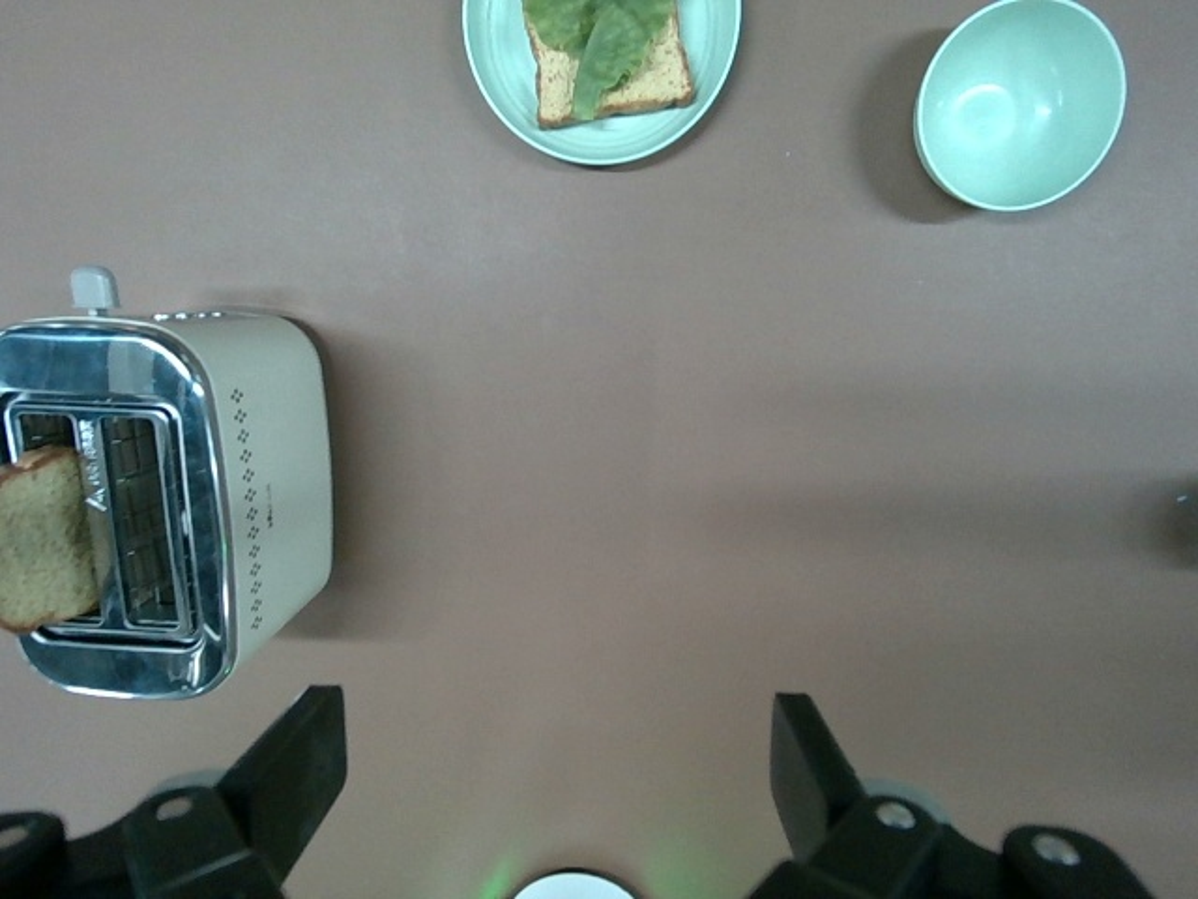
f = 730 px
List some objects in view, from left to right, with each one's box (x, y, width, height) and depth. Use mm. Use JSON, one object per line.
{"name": "bread slice", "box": [0, 448, 99, 185], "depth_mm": 443}
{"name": "white toaster", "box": [0, 268, 333, 431], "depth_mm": 439}
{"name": "mint green plate", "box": [462, 0, 279, 167], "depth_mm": 533}
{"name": "bread slice", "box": [526, 7, 168, 122], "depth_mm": 521}
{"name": "green leaf", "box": [573, 0, 92, 122], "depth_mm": 501}
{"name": "mint green bowl", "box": [913, 0, 214, 212], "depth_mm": 520}

